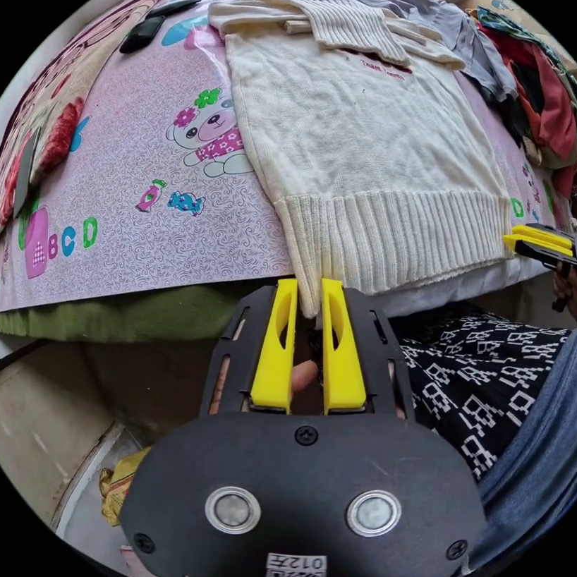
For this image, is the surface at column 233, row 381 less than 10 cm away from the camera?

Yes

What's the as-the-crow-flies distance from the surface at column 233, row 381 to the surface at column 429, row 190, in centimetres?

Approximately 27.8 cm

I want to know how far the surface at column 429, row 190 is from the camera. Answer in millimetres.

Approximately 189 mm

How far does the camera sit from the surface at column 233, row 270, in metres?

Approximately 0.195 m

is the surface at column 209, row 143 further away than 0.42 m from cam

No

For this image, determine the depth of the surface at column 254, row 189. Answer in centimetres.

Approximately 18.1 cm

